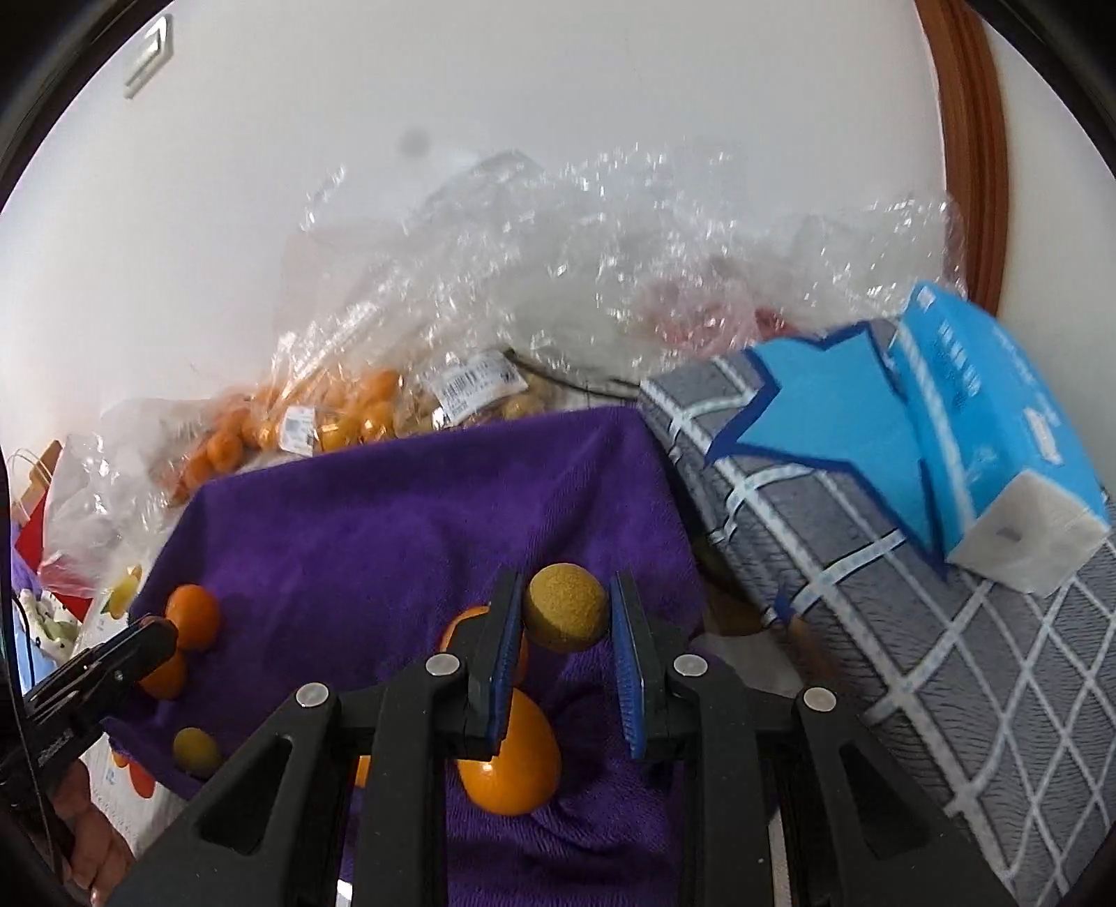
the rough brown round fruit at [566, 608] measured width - 2.2 centimetres
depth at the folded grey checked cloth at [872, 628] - 9.5 centimetres
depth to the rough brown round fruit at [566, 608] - 10.4 centimetres
